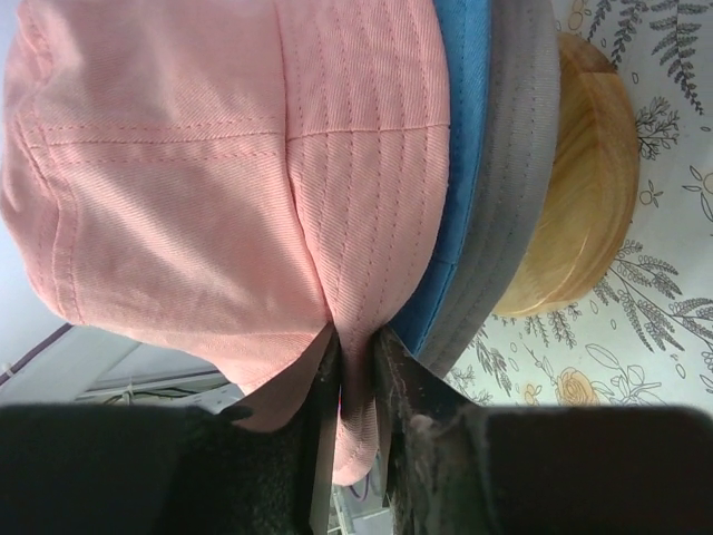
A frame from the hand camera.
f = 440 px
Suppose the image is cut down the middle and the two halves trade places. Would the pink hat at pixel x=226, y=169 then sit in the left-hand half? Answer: no
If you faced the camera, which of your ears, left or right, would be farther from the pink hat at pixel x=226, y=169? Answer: left
